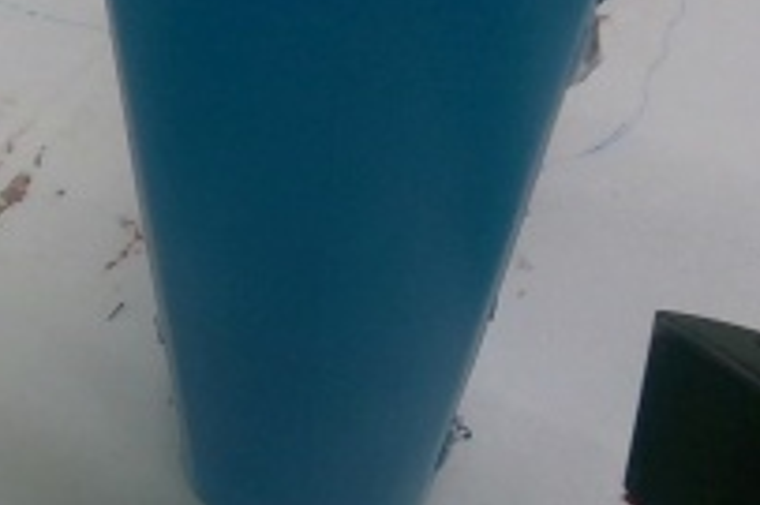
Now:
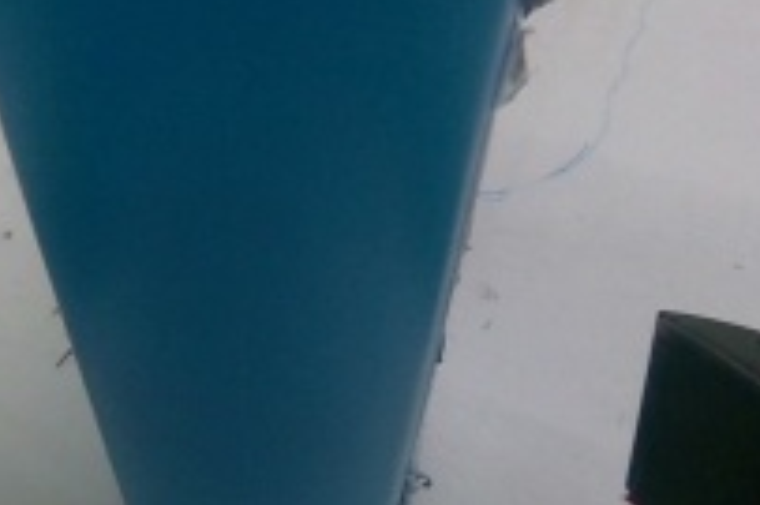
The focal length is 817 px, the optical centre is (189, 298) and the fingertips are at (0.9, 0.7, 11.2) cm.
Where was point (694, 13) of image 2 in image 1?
out of view
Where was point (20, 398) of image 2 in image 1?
[73, 348]
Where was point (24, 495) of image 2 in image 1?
[75, 439]
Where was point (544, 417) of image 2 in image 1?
[574, 382]
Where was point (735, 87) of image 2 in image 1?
out of view
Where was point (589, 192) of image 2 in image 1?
[624, 169]
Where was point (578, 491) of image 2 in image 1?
[602, 452]
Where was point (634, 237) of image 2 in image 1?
[666, 215]
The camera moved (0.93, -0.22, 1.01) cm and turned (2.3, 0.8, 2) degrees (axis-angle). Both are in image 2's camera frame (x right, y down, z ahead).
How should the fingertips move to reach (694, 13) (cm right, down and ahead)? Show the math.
Match in image 1: out of view, so can't triangulate
Estimated depth ≈ 27.2 cm
Right of the camera ≈ 17.0 cm
Down from the camera ≈ -9.6 cm
From the fingertips = (right, down, depth) - fingertips = (17.0, -9.6, 27.2) - (0.9, 0.7, 11.2) = (16.1, -10.3, 16.0) cm
Between the fingers? no
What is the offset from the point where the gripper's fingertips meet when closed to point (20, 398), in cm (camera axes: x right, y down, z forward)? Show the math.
Match in image 1: (73, 348)
Lens distortion: small
Without the rotation = (73, 348) rotated by (-2.3, -0.8, -2) degrees = (63, 385)
Shift in x = 63 - 20 = 43 px
Pixels from centre = 63 - 189 = -126 px
Depth = (focal length * move right - pixels from centre * move ahead) / shift = (817 * 0.93 - (-126) * 1.01) / 43 = (759.81 - (-127.26)) / 43 = 887.07 / 43 = 20.6 cm
Right of the camera = (x - centre x) * depth / focal length = (20 - 189) * 20.6 / 817 = -4.3 cm
Down from the camera = (y - centre y) * depth / focal length = (398 - 298) * 20.6 / 817 = 2.5 cm
From the fingertips = (right, down, depth) - fingertips = (-4.3, 2.5, 20.6) - (0.9, 0.7, 11.2) = (-5.2, 1.8, 9.4) cm
Between the fingers? no
